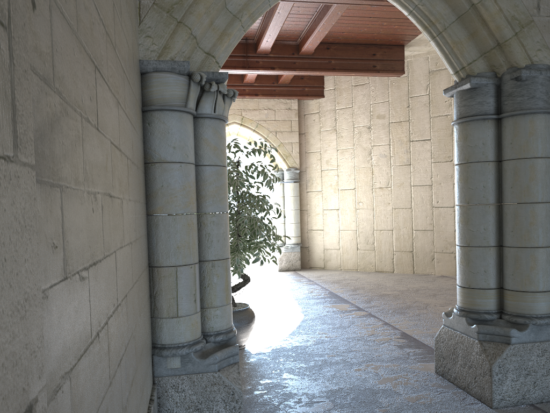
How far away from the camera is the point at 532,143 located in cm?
245

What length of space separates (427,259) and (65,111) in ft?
23.2

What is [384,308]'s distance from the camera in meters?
4.96

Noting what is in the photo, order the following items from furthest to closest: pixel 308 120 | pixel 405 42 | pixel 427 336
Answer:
pixel 308 120
pixel 405 42
pixel 427 336

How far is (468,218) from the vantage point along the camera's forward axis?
8.67ft

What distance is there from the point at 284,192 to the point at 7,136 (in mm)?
7847

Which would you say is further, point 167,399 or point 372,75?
point 372,75

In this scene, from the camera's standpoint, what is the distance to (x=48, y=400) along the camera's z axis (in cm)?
59

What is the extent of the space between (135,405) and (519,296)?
79.7 inches

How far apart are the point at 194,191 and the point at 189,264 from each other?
34 cm

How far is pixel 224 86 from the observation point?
2.28 m

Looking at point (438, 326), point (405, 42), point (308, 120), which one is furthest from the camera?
point (308, 120)

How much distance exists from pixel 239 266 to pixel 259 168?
661cm

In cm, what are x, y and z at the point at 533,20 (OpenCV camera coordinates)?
(133, -107, 245)

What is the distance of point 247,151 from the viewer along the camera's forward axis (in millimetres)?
3589

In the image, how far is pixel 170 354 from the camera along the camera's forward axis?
212 centimetres

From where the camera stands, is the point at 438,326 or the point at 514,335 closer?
the point at 514,335

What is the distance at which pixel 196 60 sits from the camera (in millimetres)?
2304

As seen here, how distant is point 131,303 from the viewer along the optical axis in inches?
57.6

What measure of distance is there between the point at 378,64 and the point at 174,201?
542 cm

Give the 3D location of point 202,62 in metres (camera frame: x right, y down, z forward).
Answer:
(-0.35, -0.81, 2.31)

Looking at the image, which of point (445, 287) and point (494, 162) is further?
point (445, 287)

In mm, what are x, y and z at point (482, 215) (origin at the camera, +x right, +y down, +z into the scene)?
(1132, -70, 2601)
